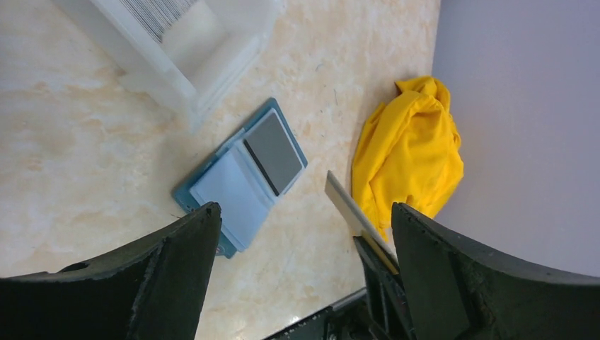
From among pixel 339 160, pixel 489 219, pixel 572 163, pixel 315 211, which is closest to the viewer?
pixel 315 211

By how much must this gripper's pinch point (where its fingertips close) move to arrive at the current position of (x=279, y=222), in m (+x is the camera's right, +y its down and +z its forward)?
(-0.032, 0.047, 0.241)

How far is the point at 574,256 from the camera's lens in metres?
0.598

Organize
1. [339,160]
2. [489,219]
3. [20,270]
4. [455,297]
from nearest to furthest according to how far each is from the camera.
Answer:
[455,297] < [20,270] < [339,160] < [489,219]

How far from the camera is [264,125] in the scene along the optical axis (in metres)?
0.335

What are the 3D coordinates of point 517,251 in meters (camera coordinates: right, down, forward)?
(0.464, 0.177, 0.660)

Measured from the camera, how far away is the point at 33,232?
0.674ft

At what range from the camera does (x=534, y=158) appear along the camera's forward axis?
0.640 meters

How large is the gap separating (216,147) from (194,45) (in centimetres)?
9.6

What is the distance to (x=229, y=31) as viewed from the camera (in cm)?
28.6

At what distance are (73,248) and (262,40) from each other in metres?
0.226

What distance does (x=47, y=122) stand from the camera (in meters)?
0.204

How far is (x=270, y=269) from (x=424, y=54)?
1.878 ft

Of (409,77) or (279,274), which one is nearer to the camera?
(279,274)

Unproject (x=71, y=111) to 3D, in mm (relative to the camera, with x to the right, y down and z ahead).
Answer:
(-164, -41, 212)

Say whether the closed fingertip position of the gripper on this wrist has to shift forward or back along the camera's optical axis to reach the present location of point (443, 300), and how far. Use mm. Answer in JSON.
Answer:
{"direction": "back", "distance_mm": 57}

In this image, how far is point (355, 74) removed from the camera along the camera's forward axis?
47.7 cm

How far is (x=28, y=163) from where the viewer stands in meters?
0.199

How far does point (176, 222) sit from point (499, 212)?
751 millimetres

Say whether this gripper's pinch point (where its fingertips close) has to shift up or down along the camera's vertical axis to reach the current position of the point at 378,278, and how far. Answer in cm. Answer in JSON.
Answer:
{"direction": "down", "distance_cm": 6.5}

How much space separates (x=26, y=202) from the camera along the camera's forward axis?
201mm

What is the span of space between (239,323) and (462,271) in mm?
340

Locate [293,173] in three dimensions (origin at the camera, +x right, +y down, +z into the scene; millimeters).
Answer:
(-14, 5, 380)

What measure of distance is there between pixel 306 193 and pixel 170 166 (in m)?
0.196

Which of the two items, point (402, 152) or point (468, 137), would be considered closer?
point (402, 152)

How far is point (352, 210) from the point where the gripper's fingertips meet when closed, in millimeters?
93

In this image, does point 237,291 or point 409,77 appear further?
point 409,77
